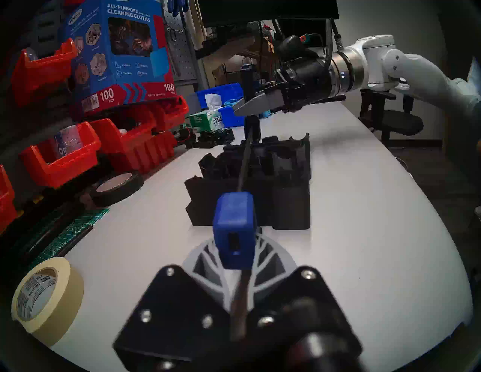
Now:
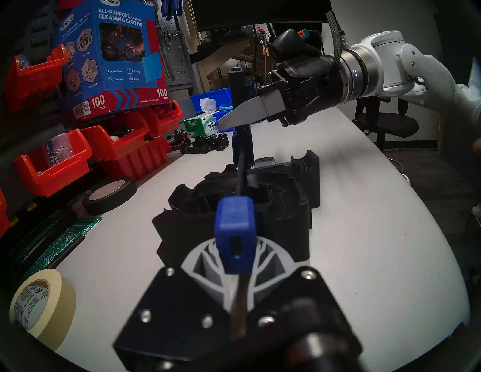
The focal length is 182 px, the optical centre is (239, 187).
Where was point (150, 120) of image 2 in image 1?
[157, 114]
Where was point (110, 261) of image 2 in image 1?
[119, 249]
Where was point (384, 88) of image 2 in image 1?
moved
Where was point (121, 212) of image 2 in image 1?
[129, 203]
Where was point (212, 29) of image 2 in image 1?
[218, 25]
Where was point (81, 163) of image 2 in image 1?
[90, 154]
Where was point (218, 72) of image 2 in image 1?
[223, 68]
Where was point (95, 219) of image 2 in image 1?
[102, 210]
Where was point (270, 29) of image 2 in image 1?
[275, 25]
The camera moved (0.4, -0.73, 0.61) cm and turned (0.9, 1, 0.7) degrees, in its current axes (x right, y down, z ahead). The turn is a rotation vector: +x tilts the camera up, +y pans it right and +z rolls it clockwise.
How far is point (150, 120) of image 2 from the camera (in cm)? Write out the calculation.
In image 1: (157, 114)
Lens distortion: small
Without the rotation = (157, 114) rotated by (-0.9, -1, -0.7) degrees = (153, 118)
Disparity in x = 153 − 150 = 3 px, too small to triangulate
Estimated depth ≈ 40.3 cm
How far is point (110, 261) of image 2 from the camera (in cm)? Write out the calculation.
In image 1: (119, 249)
Lens distortion: too large to triangulate
Estimated depth ≈ 19.4 cm
